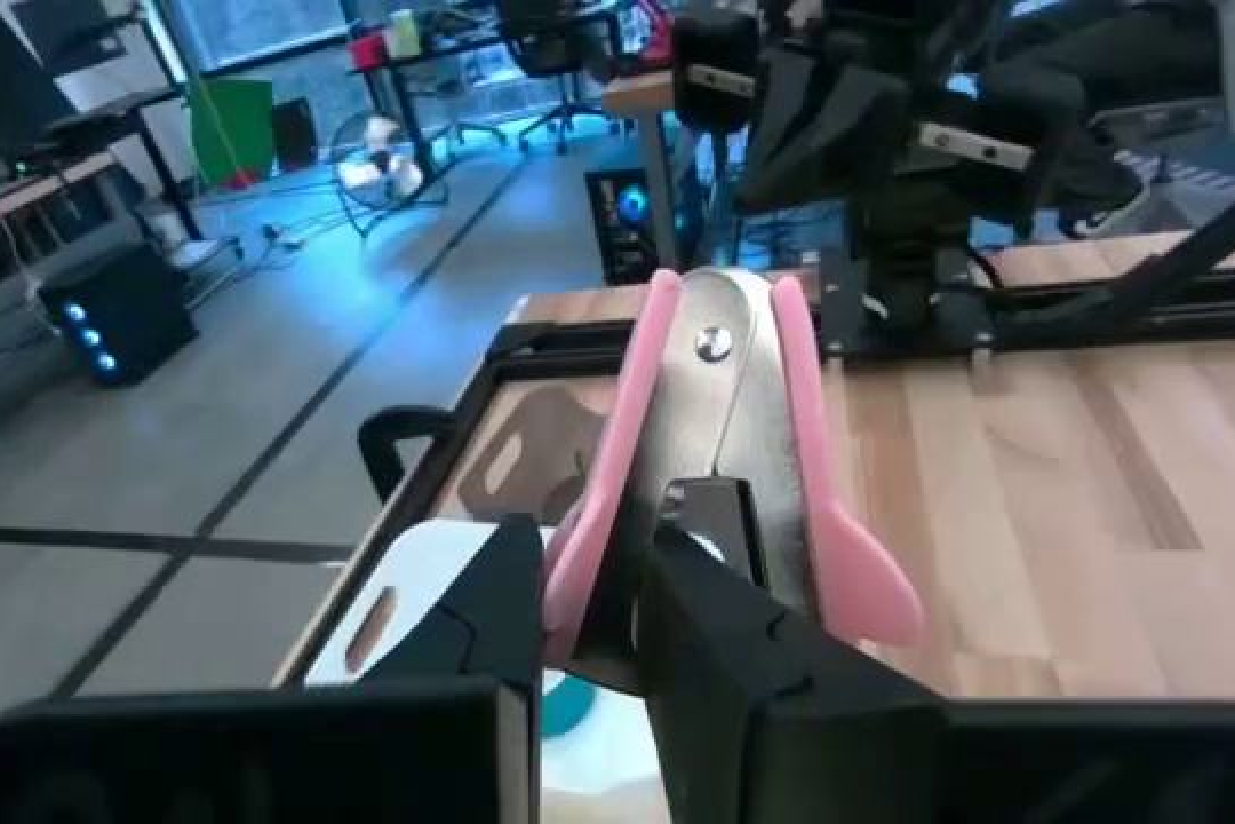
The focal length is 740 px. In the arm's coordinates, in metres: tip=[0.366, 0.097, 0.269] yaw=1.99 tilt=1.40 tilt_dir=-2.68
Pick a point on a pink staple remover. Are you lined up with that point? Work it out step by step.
Pink staple remover: at (714, 456)
Going straight down, the gripper lands at: (601, 548)
Error right in the picture ≈ 0.018 m
Error up in the picture ≈ -0.001 m
Picture right, in the arm's axes = (cos(yaw), sin(yaw)) = (cos(1.99), sin(1.99)) = (-0.407, 0.913)
Picture up, in the arm's axes = (-sin(yaw), cos(yaw)) = (-0.913, -0.407)
Move = error right × picture right + error up × picture up = 0.018 × (-0.407, 0.913) + (-0.001) × (-0.913, -0.407) = (-0.006, 0.017) m
Target = tip + move = (0.366, 0.097) + (-0.006, 0.017) = (0.360, 0.114) m
Length of the move = √((-0.006)² + 0.017²) = 0.018 m
Lined up (within 0.02 m)? 0.018 < 0.02, so yes
